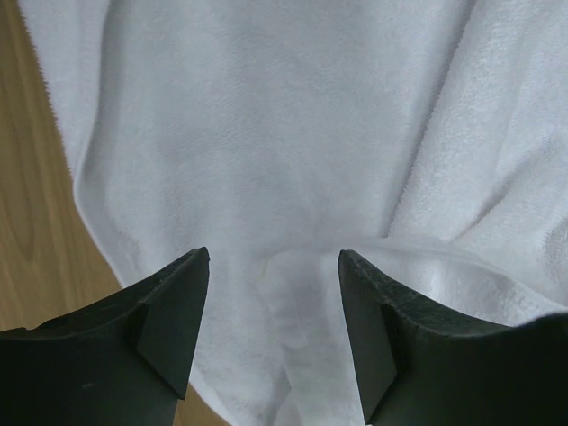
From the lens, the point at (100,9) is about 0.153 m away.
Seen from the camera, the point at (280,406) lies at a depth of 0.221 m.
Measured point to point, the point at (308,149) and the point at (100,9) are 0.110 m apart.
